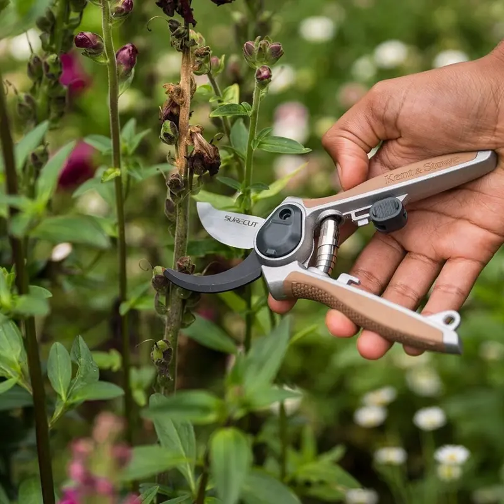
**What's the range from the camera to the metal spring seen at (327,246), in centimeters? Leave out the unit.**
60.6

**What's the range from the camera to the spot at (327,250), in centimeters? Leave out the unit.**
60.5

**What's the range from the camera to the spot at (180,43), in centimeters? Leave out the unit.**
55.1

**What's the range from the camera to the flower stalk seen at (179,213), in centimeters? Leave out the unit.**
56.9

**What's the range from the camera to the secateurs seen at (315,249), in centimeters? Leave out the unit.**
63.0

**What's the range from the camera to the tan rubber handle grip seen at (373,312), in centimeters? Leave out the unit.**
56.4

